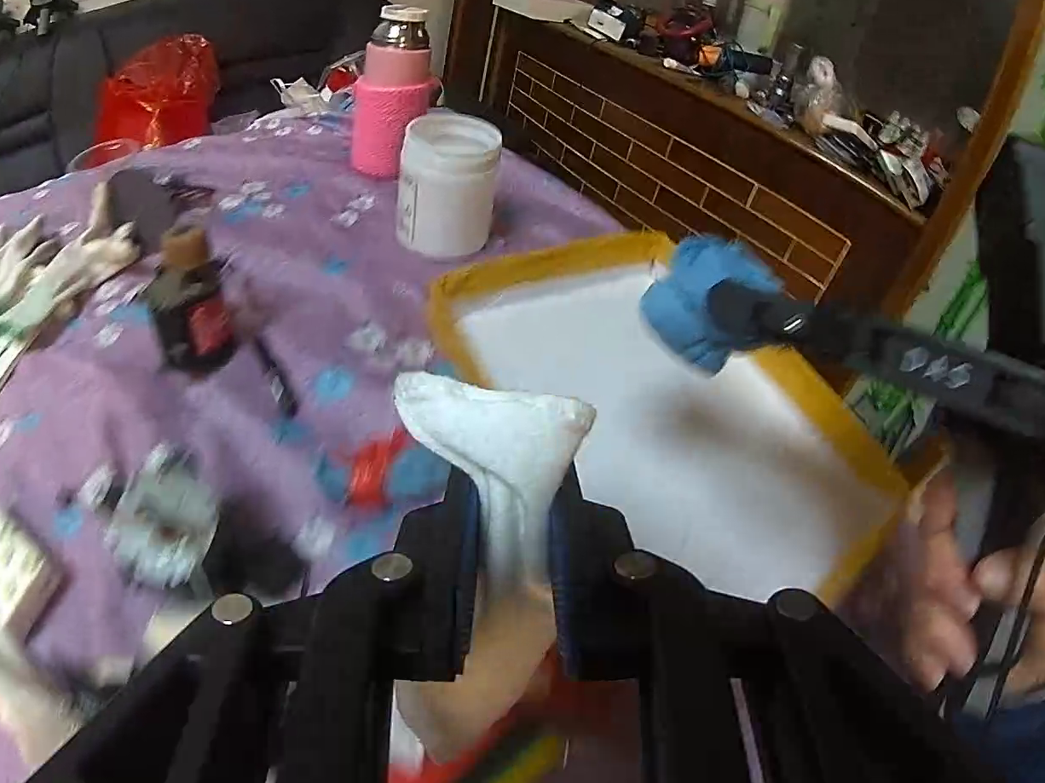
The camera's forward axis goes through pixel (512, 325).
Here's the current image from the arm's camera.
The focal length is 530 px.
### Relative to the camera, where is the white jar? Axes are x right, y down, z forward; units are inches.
-2.1, -4.5, 16.1

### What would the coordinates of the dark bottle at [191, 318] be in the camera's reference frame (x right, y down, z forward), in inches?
-8.0, -0.2, 11.3

